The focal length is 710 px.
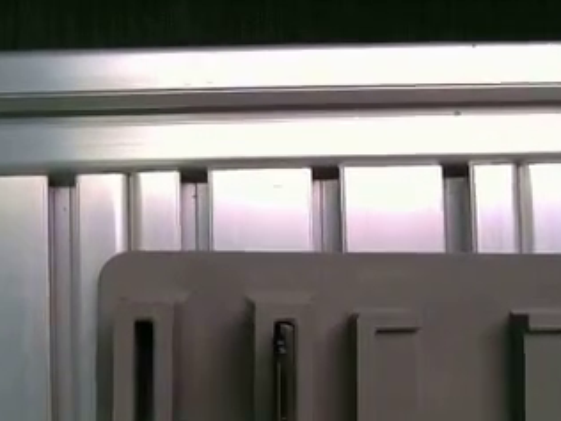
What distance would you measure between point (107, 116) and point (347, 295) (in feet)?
0.292

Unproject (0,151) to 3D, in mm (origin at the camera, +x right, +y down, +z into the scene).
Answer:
(-84, -17, 208)

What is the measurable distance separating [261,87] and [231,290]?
0.062 metres

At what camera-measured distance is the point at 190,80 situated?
8.43 inches

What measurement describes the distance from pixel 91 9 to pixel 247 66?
0.907m

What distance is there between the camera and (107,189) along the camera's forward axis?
0.686ft

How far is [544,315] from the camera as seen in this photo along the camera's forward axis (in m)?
0.196

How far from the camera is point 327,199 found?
0.215 m

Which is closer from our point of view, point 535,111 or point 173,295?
point 173,295

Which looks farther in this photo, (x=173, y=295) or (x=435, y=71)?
(x=435, y=71)

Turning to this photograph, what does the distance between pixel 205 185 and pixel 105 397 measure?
2.72 inches

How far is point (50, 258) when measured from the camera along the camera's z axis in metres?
0.205

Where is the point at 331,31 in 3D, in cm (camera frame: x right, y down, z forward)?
(7.3, -26.2, 107.1)

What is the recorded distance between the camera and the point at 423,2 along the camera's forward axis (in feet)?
3.577

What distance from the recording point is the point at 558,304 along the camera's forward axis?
0.207 m

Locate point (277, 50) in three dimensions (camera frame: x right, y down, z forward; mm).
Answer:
(-1, -48, 219)

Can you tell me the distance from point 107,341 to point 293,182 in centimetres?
7.2

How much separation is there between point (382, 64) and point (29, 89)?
106 mm

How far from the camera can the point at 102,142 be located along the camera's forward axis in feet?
0.691

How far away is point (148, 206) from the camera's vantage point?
20.9cm
